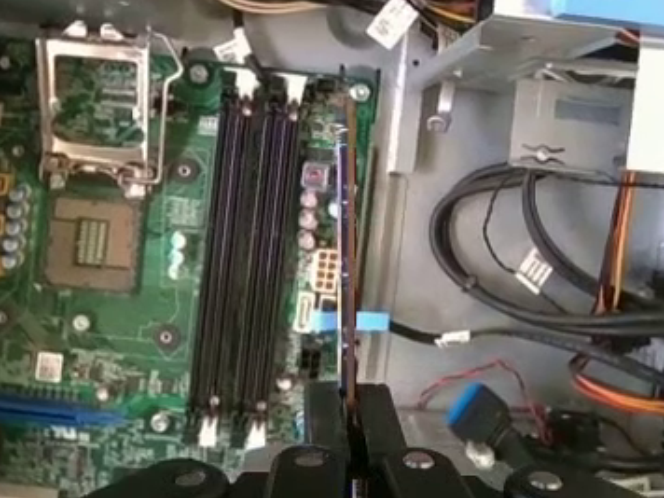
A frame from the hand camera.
What's the z-distance of point (429, 47) from the camera?
[A] 0.109 meters
[B] 0.328 meters
[C] 0.189 meters
Answer:
[B]
Is point (191, 179) at less than 0.7 meters from the camera?
[A] No
[B] Yes
Answer:
[B]
How far is point (431, 43) from where the picture was taken?
[A] 0.328 meters
[B] 0.175 meters
Answer:
[A]
the camera and point (416, 118) more than 0.17 meters apart?
[A] Yes
[B] No
Answer:
[A]
Can you tell how far point (23, 282) is from the camera?
[A] 0.613 meters
[B] 0.328 meters
Answer:
[B]
